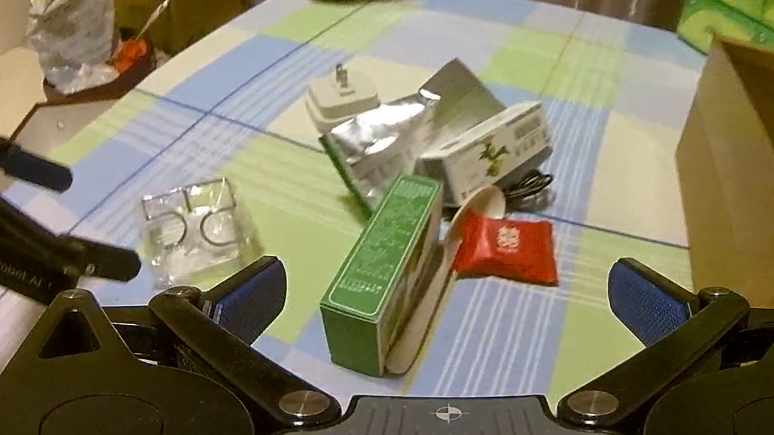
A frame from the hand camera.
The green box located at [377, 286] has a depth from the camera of 239 mm.
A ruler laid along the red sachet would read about 64 mm.
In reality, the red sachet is 39 mm wide.
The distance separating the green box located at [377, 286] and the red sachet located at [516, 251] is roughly 113 mm.
